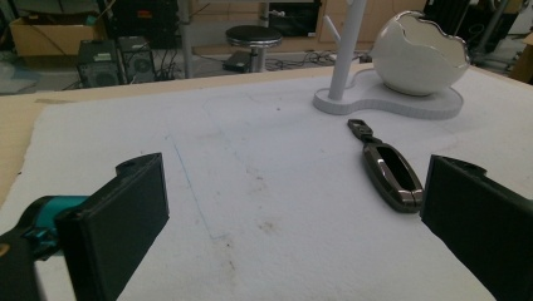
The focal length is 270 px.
Query: width of the white bowl near (420, 59) less than 2 inches?
A) No
B) Yes
Result: A) No
Query: Imagine sliding the white stand near (367, 93) to where the white bowl near (420, 59) is: how far left/right, up/down and forward/back does it go, by the camera's axes?
A) 2.1 inches to the right, 1.4 inches up, 1.8 inches back
B) 2.1 inches to the left, 1.4 inches down, 1.8 inches back
C) 2.1 inches to the right, 1.4 inches down, 1.8 inches back
D) 2.1 inches to the left, 1.4 inches up, 1.8 inches back
Result: A) 2.1 inches to the right, 1.4 inches up, 1.8 inches back
